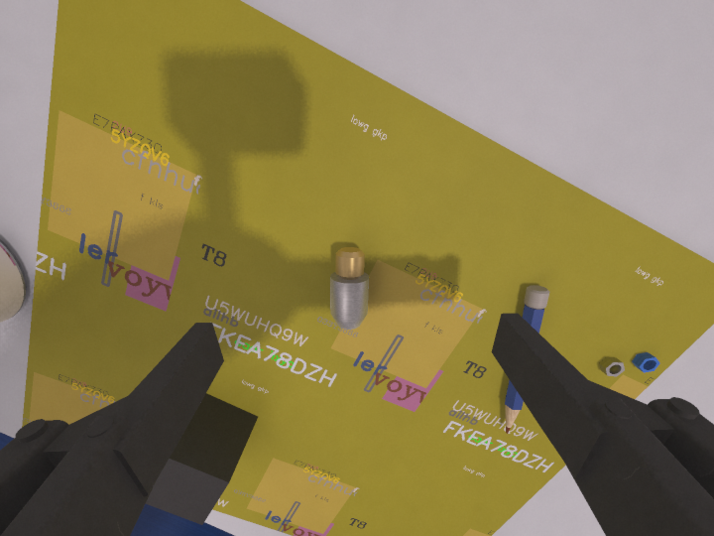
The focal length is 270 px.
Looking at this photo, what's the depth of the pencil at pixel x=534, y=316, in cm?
14.4 cm
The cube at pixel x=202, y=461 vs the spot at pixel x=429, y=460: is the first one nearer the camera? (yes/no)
Yes
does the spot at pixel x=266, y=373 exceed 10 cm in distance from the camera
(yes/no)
Yes
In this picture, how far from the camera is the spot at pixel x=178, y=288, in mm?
156 mm
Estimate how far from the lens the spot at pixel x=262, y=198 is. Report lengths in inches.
5.4 in
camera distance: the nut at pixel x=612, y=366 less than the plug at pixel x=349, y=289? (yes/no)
No
